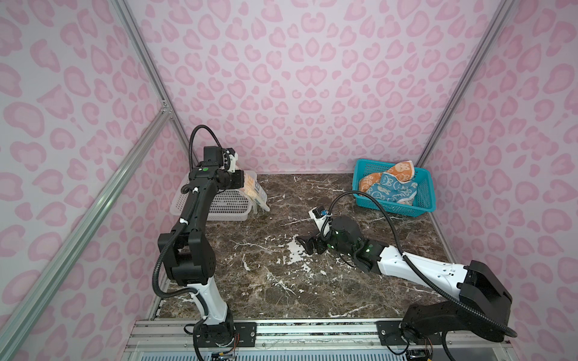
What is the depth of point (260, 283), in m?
0.86
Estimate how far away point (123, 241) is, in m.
0.73
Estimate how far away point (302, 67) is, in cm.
86.5
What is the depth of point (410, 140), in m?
1.12
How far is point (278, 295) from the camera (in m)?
0.83
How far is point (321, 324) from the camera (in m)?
0.78
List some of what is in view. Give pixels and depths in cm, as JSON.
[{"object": "orange patterned towel", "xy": [402, 171], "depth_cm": 109.1}]
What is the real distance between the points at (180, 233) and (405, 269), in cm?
50.8
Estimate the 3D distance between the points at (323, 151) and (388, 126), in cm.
32.8
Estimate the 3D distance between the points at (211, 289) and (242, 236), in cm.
41.4
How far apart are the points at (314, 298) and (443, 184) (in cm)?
79.1
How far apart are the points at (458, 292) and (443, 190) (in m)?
0.75
